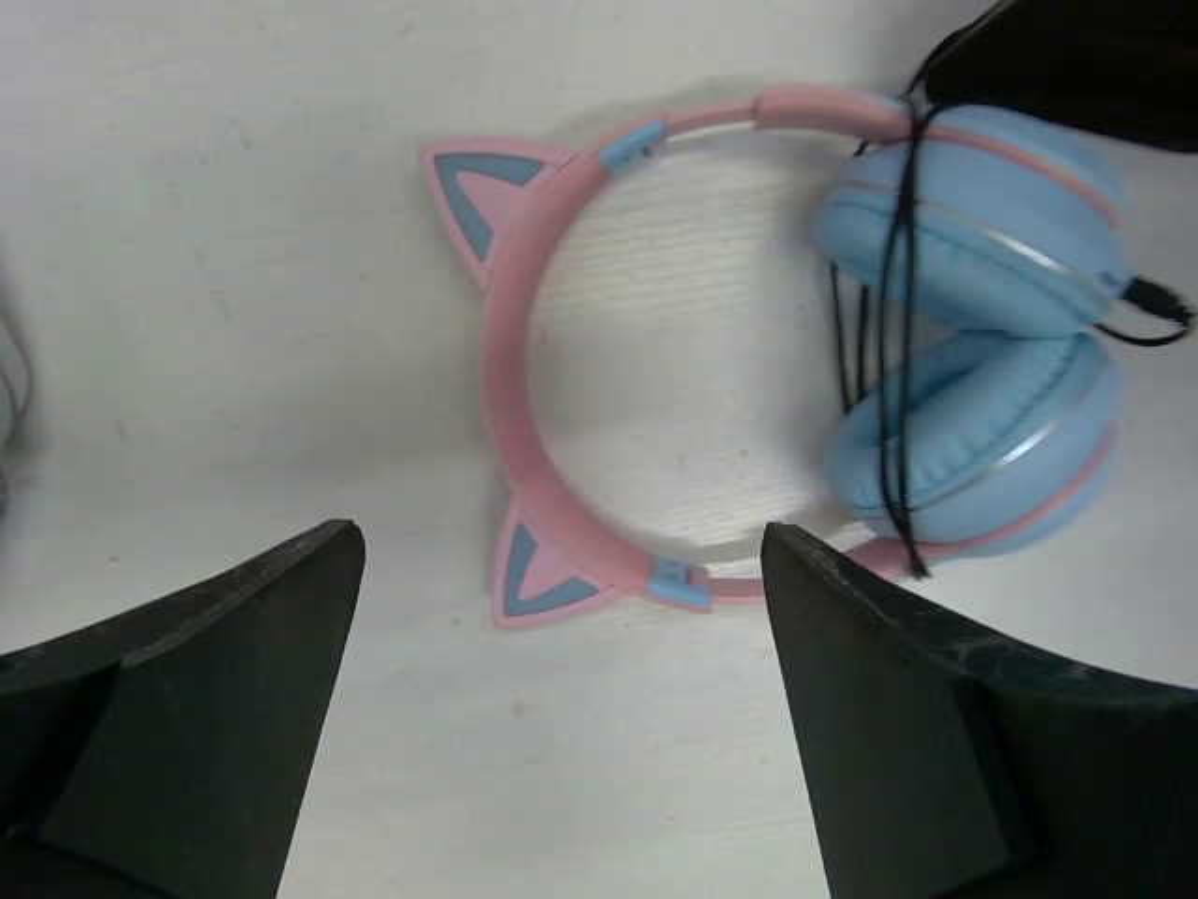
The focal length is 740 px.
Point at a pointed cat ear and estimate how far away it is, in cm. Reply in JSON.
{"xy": [483, 178], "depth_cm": 24.1}
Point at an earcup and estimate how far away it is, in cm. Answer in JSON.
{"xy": [1008, 420], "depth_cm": 20.3}
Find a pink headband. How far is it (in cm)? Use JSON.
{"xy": [564, 562], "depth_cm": 26.6}
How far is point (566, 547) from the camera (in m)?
0.26
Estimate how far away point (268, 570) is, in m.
0.12
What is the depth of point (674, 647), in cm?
29.7
